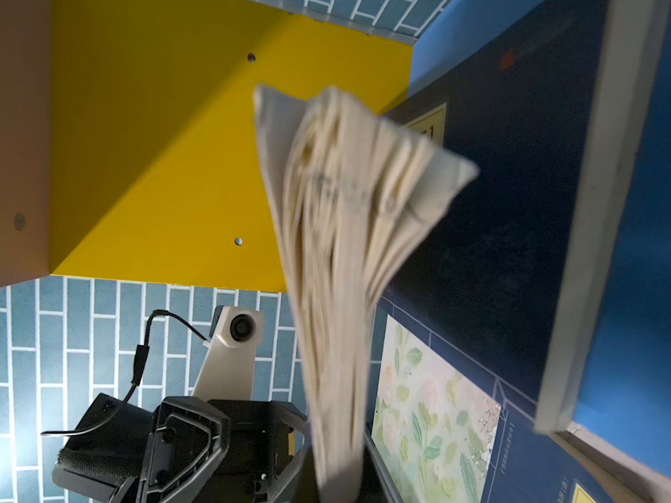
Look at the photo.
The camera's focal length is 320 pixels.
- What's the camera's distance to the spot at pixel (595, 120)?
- about 9.5 cm
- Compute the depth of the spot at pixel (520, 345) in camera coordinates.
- about 11.1 cm
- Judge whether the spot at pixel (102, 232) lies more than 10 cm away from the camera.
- yes
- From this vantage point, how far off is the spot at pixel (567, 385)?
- about 10.8 cm
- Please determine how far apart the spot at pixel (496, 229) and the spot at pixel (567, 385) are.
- about 5.6 cm
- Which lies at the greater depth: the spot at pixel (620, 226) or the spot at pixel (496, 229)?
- the spot at pixel (496, 229)
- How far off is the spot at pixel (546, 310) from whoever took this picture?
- about 10.3 cm
